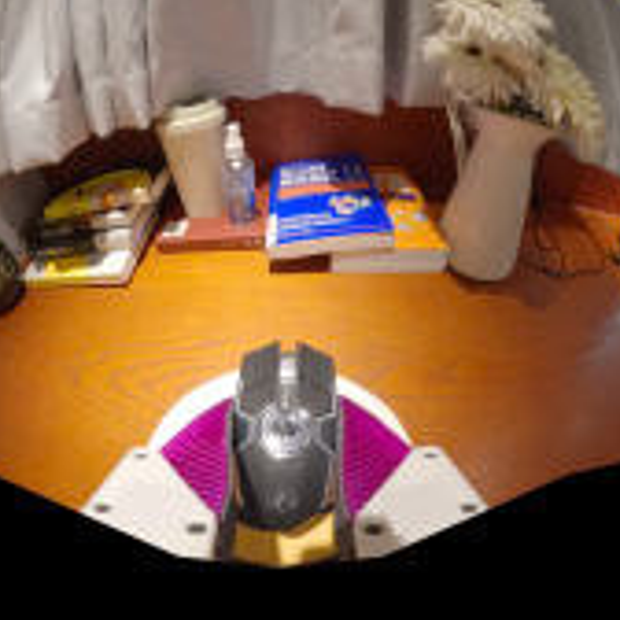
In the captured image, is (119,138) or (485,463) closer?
(485,463)

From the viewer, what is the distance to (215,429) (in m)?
0.120

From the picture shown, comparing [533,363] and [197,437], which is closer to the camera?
[197,437]

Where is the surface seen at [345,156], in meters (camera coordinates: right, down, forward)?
(0.062, -0.248, 0.485)

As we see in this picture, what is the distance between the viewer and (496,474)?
0.231m

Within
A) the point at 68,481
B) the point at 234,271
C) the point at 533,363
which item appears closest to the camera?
the point at 68,481

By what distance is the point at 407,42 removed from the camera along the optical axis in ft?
0.881

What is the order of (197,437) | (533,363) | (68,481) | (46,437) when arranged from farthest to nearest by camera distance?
1. (533,363)
2. (46,437)
3. (68,481)
4. (197,437)

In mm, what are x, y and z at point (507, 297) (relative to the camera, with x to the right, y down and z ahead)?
(264, -10, 371)

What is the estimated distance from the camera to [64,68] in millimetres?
173

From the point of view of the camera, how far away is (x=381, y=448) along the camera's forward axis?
0.110 metres

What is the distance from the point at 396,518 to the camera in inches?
2.81

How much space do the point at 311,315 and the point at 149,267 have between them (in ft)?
0.768

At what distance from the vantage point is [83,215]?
1.181 ft

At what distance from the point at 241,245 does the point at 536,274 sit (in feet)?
1.444

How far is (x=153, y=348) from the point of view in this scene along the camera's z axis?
1.047 feet

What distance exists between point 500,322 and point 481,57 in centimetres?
29.4

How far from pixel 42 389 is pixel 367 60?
0.505 metres

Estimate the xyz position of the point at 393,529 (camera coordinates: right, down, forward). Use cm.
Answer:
(2.3, 5.8, 6.7)

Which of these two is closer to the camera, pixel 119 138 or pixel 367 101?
pixel 367 101

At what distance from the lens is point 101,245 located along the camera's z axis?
369mm

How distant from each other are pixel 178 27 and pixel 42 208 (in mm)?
389

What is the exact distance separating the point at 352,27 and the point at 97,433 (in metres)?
0.476
